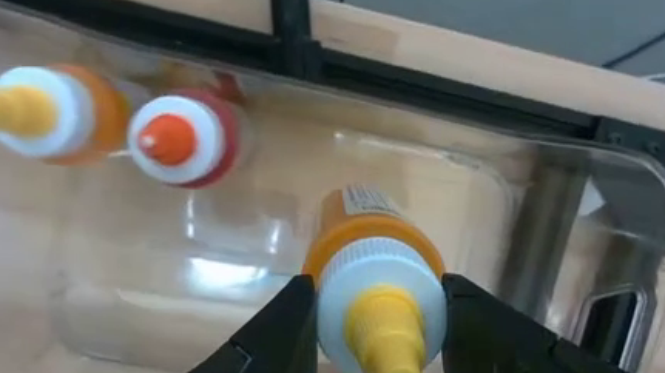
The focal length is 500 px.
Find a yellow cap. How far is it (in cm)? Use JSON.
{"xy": [378, 305], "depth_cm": 9.2}
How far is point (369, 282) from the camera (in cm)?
9.6
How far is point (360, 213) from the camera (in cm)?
12.5
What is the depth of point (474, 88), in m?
0.24
